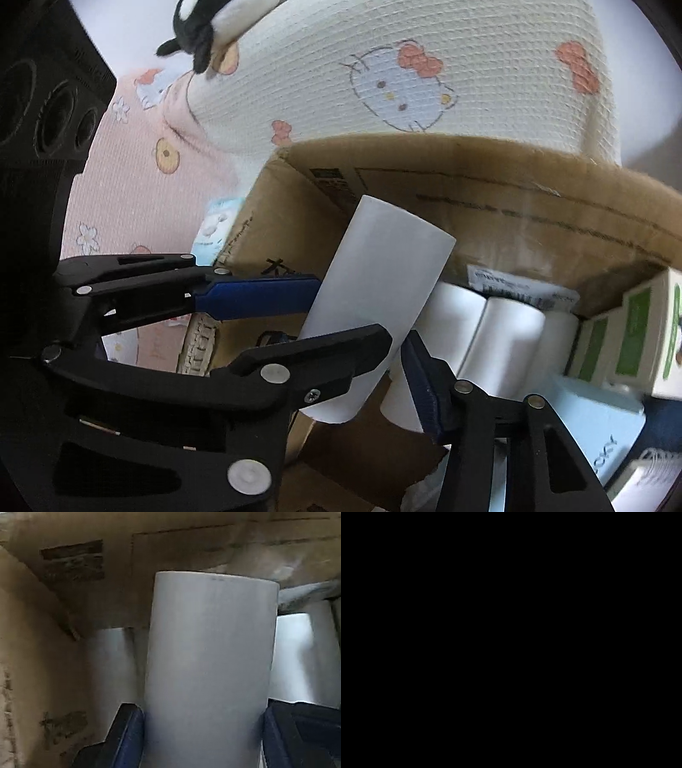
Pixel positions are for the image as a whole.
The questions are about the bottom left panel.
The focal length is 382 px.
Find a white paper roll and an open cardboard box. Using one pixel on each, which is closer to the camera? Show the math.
White paper roll: pixel (209, 689), depth ~ 11.2 cm
Open cardboard box: pixel (11, 639), depth ~ 9.1 cm
Comparison: 9.1 < 11.2
Answer: open cardboard box
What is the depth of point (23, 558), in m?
0.097
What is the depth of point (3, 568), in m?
0.089
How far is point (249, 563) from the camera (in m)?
0.149
